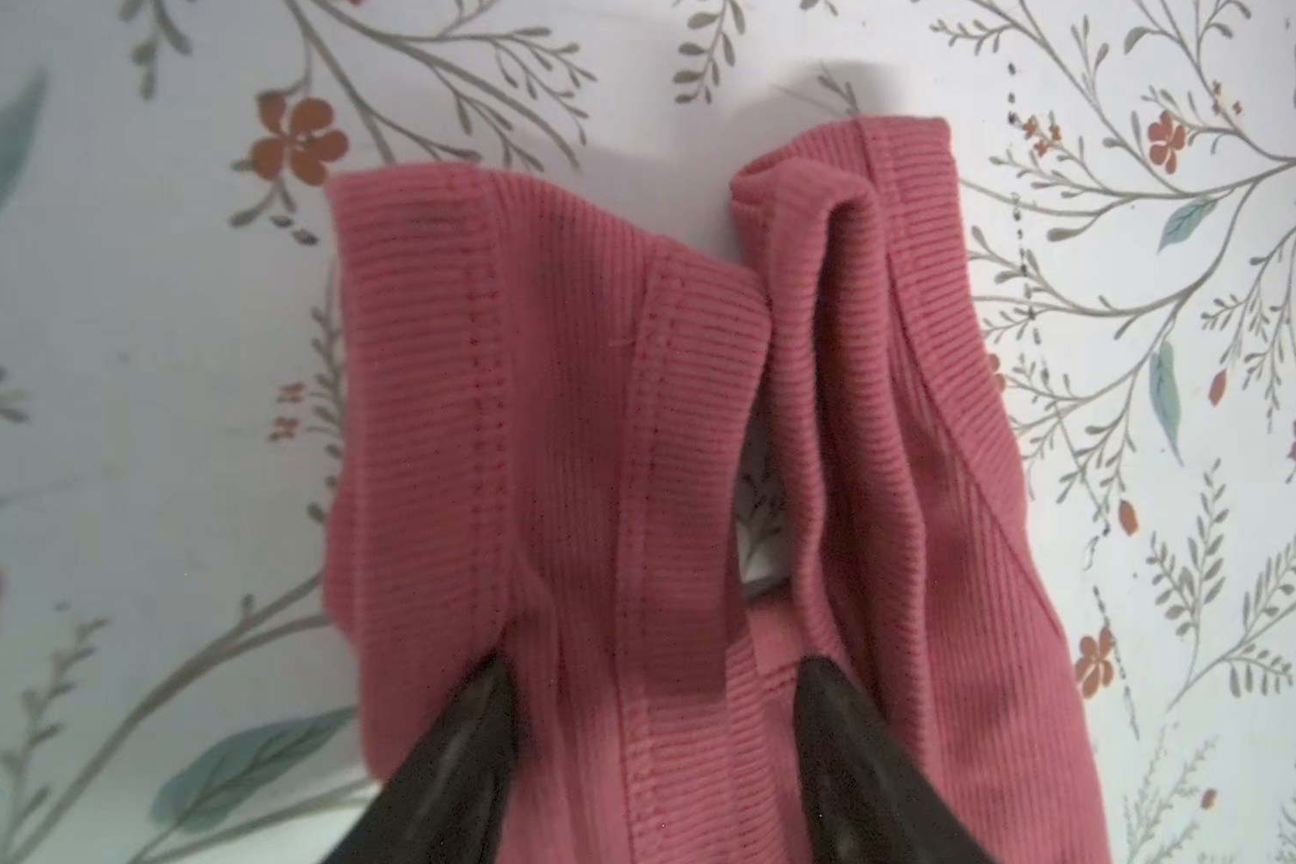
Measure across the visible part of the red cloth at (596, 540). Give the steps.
Real size ≈ 12.6 cm
Edges: (325, 569), (1022, 496)
Apparent size = √((1022 − 325)² + (569 − 496)²) = 701 px
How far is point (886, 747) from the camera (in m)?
0.071
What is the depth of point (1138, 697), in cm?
15.6
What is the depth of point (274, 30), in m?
0.088
